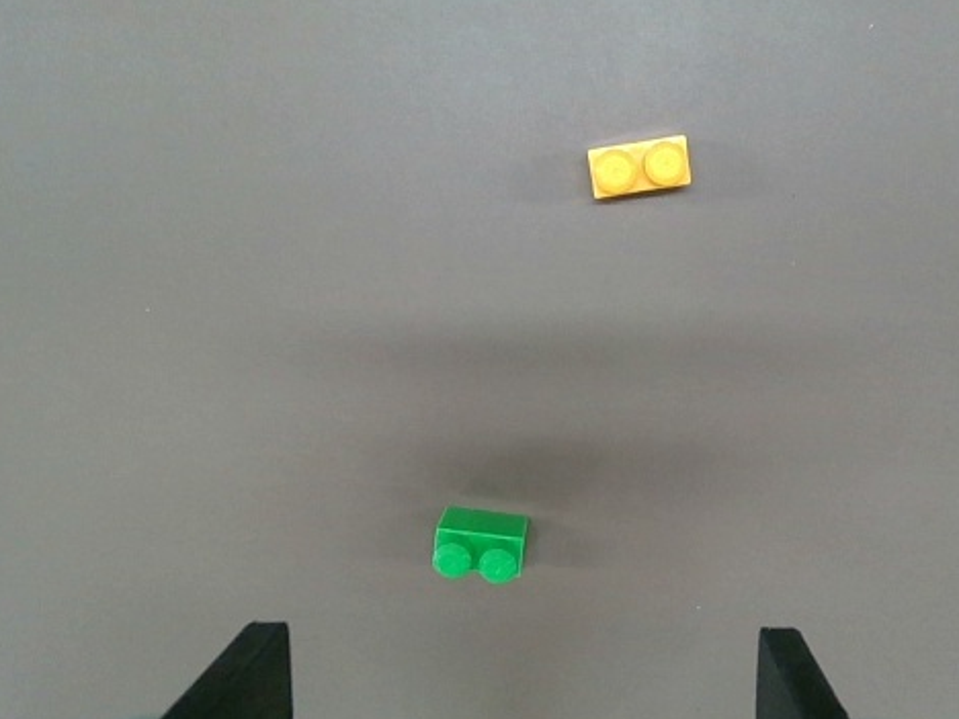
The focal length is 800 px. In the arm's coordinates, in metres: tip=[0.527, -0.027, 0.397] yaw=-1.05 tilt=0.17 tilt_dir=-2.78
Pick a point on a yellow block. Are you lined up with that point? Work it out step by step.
Yellow block: at (642, 166)
Where the gripper would land: (577, 294)
Error right in the picture ≈ 0.043 m
Error up in the picture ≈ 0.084 m
Picture right, in the arm's axes = (cos(yaw), sin(yaw)) = (cos(-1.05), sin(-1.05)) = (0.498, -0.867)
Picture up, in the arm's axes = (-sin(yaw), cos(yaw)) = (0.867, 0.498)
Move = error right × picture right + error up × picture up = 0.043 × (0.498, -0.867) + 0.084 × (0.867, 0.498) = (0.094, 0.005) m
Target = tip + move = (0.527, -0.027) + (0.094, 0.005) = (0.621, -0.022) m
Length of the move = √(0.094² + 0.005²) = 0.094 m
Lined up (within 0.02 m)? 0.094 ≥ 0.02, so no
